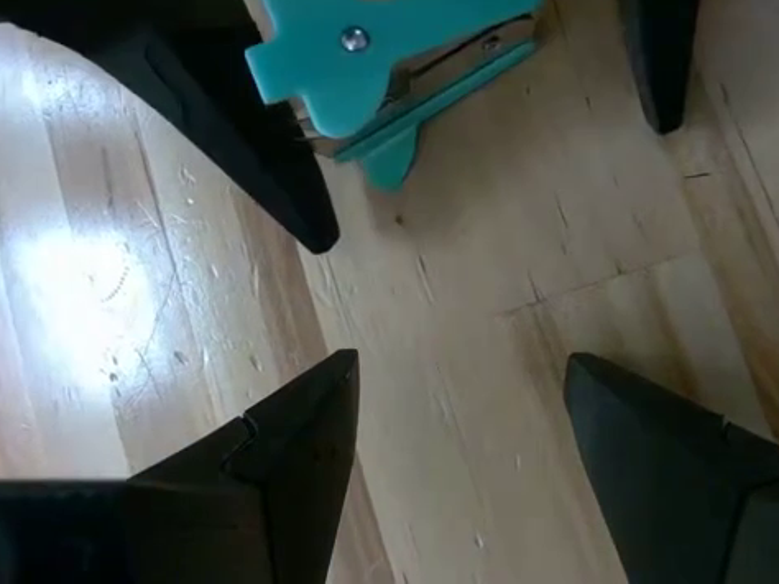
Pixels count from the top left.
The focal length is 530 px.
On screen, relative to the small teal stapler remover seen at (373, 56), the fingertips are lower.
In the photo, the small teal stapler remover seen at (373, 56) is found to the left of the gripper.
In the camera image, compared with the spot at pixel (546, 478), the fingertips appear higher.
